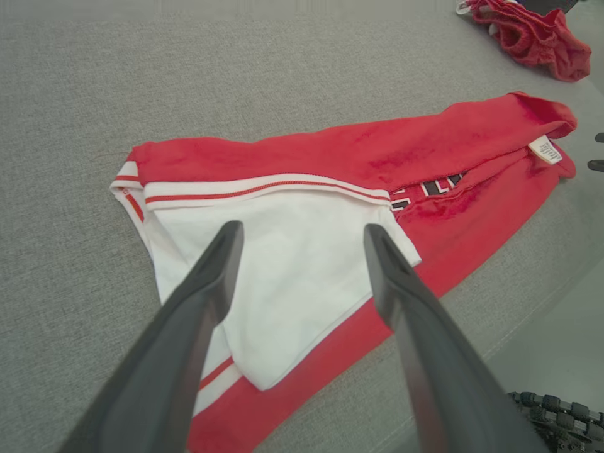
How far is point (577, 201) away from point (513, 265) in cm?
14.8

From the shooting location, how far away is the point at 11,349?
0.15 meters

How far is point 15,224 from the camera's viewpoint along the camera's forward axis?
0.17 m

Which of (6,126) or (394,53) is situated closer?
(6,126)

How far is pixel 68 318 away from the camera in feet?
0.53

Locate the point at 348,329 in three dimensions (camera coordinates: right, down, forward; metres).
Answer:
(0.029, 0.064, 0.194)

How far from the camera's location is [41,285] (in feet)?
0.54

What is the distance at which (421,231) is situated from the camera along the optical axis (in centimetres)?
24.1

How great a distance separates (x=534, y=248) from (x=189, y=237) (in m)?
0.31

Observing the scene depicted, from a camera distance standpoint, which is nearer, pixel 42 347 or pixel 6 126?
pixel 42 347

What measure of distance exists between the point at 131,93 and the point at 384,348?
0.874 feet

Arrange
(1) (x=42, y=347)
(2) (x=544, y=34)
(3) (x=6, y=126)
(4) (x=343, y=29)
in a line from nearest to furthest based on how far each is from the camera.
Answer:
(1) (x=42, y=347), (3) (x=6, y=126), (4) (x=343, y=29), (2) (x=544, y=34)

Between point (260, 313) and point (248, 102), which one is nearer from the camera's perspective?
point (260, 313)

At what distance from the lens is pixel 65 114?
0.21 m

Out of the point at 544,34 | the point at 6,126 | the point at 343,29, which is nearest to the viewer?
the point at 6,126

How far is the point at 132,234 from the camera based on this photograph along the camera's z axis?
0.610 feet

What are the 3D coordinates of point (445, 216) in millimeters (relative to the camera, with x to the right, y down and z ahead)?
(119, -8, 255)

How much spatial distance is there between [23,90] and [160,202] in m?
0.16

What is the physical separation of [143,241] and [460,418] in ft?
0.60

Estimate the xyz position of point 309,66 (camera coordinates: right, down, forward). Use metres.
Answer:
(0.008, -0.156, 0.291)

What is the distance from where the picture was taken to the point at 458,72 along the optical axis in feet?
1.17

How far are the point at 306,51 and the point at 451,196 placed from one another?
0.20m

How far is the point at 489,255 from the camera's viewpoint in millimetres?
261
